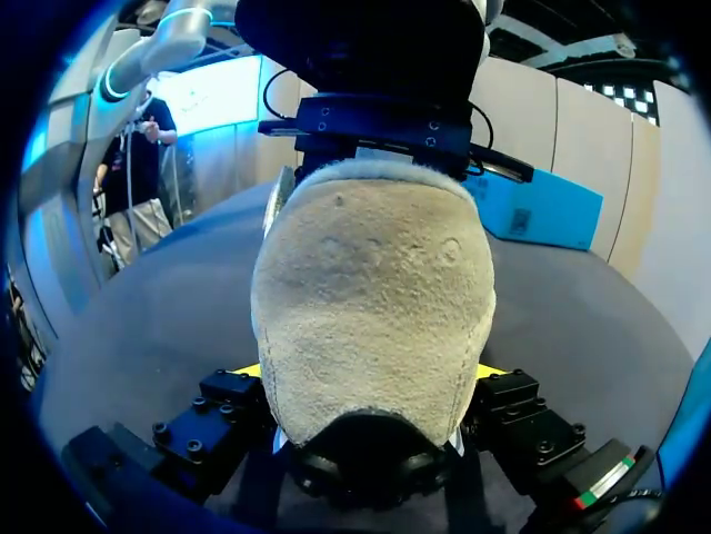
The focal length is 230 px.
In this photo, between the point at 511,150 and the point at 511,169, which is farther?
the point at 511,150

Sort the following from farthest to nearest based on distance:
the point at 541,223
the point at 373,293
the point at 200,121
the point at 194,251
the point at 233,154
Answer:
the point at 233,154
the point at 200,121
the point at 541,223
the point at 194,251
the point at 373,293

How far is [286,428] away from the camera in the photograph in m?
0.056

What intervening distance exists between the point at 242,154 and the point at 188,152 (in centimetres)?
71.1

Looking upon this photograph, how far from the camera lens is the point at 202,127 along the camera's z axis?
130.3cm

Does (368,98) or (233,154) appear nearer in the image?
(368,98)

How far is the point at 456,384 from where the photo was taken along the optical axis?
0.057 meters

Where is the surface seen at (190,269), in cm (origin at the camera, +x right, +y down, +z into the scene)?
(-23.0, -0.5, 23.5)

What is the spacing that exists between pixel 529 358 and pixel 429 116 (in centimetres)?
17.6

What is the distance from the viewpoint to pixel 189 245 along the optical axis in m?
0.300

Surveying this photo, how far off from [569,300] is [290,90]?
7.250ft

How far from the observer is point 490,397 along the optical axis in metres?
0.065

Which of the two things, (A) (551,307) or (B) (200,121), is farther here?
(B) (200,121)

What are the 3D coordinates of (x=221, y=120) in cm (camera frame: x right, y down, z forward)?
(-125.8, -129.1, 135.5)

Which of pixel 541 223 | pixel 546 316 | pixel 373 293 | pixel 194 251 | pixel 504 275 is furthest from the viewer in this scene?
pixel 541 223

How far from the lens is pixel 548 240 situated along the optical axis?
1.188 feet

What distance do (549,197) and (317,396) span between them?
1.515 ft

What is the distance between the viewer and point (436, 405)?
0.055 metres

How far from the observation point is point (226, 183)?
1794mm

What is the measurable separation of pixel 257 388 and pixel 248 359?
0.254ft

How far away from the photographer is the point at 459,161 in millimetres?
86

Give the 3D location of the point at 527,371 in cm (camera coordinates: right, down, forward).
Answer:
(11.5, 7.1, 13.4)

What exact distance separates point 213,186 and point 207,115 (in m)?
0.744
